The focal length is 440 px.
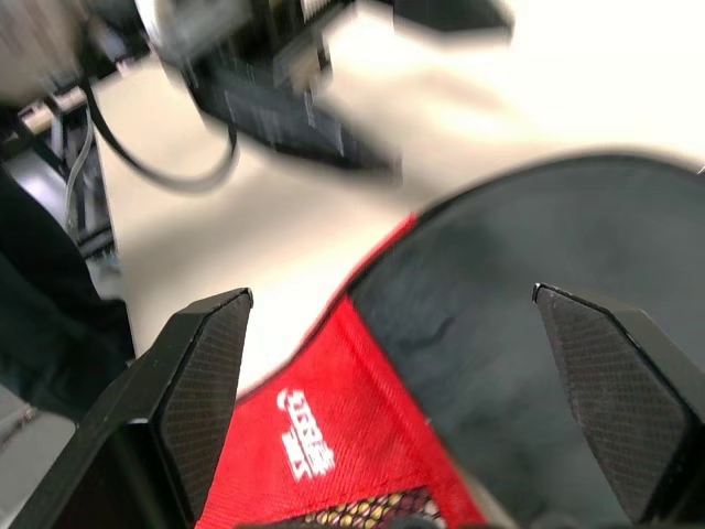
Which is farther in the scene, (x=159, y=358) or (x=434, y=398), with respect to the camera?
(x=434, y=398)

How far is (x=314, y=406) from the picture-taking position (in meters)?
0.18

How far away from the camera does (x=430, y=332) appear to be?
0.623 ft

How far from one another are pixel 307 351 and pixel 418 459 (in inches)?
2.59

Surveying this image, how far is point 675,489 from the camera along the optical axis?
62mm

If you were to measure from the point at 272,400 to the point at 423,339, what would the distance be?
0.07 metres

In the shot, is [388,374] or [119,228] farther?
[119,228]

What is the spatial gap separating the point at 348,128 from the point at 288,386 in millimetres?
115

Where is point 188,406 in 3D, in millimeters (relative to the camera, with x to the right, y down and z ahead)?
(-25, 22, 68)

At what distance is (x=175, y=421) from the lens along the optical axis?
0.208 feet

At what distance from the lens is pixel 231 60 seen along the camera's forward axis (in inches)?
5.70

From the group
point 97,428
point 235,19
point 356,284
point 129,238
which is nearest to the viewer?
point 97,428

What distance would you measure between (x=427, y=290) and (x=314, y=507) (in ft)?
0.34

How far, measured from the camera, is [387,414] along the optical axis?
16.6 centimetres

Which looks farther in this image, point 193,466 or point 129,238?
point 129,238

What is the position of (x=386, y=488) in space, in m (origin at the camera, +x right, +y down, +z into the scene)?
(0.014, 0.079, 0.150)

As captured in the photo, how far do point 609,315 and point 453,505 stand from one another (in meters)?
0.10

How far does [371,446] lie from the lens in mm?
160

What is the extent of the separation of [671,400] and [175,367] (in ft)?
0.24

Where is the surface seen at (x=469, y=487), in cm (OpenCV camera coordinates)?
(4.4, 7.9, 15.2)

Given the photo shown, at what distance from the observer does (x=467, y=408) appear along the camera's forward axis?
165mm

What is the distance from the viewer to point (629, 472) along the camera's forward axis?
71 millimetres

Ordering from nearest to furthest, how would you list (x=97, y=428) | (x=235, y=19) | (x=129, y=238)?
1. (x=97, y=428)
2. (x=235, y=19)
3. (x=129, y=238)
